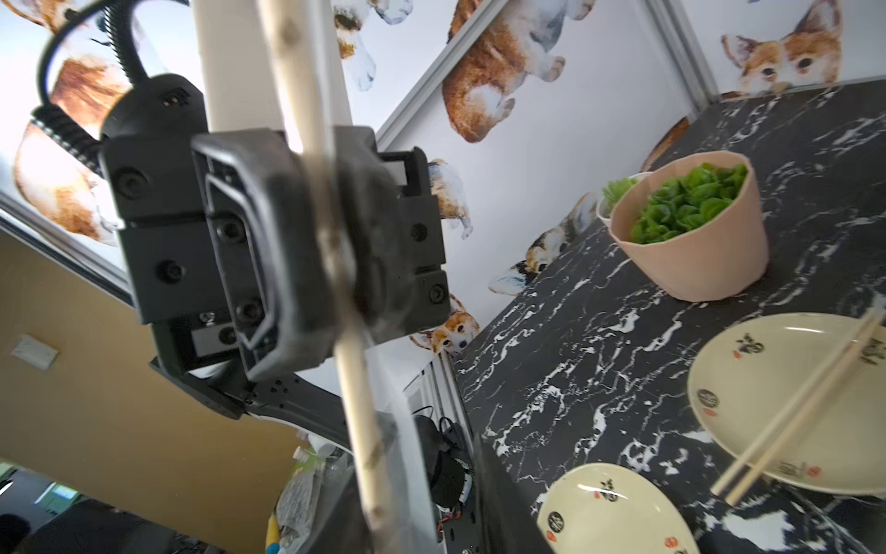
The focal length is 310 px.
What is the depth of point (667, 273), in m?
0.357
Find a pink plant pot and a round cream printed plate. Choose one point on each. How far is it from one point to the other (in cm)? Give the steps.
Pink plant pot: pixel (709, 262), depth ~ 32.5 cm
Round cream printed plate: pixel (607, 510), depth ~ 32.0 cm
Gap across the image ~ 26.4 cm
Depth gap = 32.5 - 32.0 = 0.5 cm
Total distance = sqrt(gap across the image**2 + depth gap**2) = sqrt(26.4**2 + 0.5**2) = 26.4 cm
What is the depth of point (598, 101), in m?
0.599
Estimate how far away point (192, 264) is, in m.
0.091
